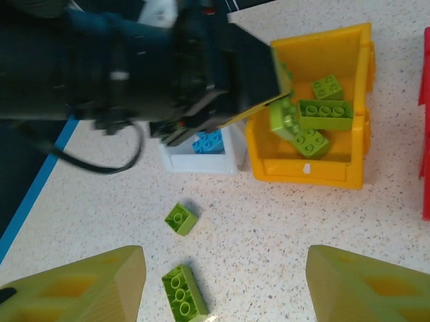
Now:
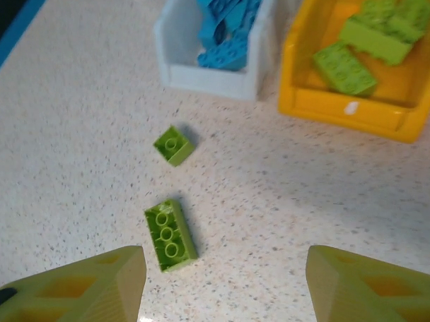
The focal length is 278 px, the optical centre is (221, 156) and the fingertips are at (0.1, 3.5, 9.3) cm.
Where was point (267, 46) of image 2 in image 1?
[239, 131]
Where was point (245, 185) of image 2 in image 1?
[241, 243]
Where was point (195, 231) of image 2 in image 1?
[205, 290]
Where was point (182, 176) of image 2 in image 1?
[190, 243]
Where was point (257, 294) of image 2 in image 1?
out of view
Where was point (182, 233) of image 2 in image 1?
[193, 293]
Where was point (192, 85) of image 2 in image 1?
[190, 167]
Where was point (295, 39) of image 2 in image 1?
[253, 125]
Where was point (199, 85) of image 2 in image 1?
[196, 167]
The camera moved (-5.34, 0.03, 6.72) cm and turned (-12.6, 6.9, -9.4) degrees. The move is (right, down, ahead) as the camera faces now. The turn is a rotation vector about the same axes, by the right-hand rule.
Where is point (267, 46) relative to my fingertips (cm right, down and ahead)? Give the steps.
Match in image 1: (239, 131)
Lens distortion: small
Without the rotation = (239, 131) rotated by (12.6, -6.9, 9.4) degrees = (215, 68)
Parallax in x = 215 - 267 = -52 px
Pixels from centre = 215 - 221 = -6 px
Depth = (focal length · move right - pixels from centre · move ahead) / parallax = (278 · (-5.34) - (-6) · 6.72) / (-52) = (-1484.52 - (-40.32)) / (-52) = -1444.2 / (-52) = 27.8 cm
Right of the camera ≈ 4.7 cm
Down from the camera ≈ -11.1 cm
From the fingertips = (right, down, depth) - fingertips = (4.7, -11.1, 27.8) - (0.1, 3.5, 9.3) = (4.6, -14.6, 18.5) cm
Between the fingers? no
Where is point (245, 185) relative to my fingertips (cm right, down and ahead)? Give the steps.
Match in image 1: (241, 243)
Lens distortion: small
Without the rotation = (241, 243) rotated by (12.6, -6.9, 9.4) degrees = (198, 179)
Parallax in x = 198 - 245 = -47 px
Pixels from centre = 198 - 221 = -23 px
Depth = (focal length · move right - pixels from centre · move ahead) / parallax = (278 · (-5.34) - (-23) · 6.72) / (-47) = (-1484.52 - (-154.56)) / (-47) = -1329.96 / (-47) = 28.3 cm
Right of the camera = (x - centre x) · depth / focal length = (245 - 221) · 28.3 / 278 = 2.4 cm
Down from the camera = (y - centre y) · depth / focal length = (185 - 156) · 28.3 / 278 = 3.0 cm
From the fingertips = (right, down, depth) - fingertips = (2.4, 3.0, 28.3) - (0.1, 3.5, 9.3) = (2.3, -0.5, 19.0) cm
Between the fingers? no
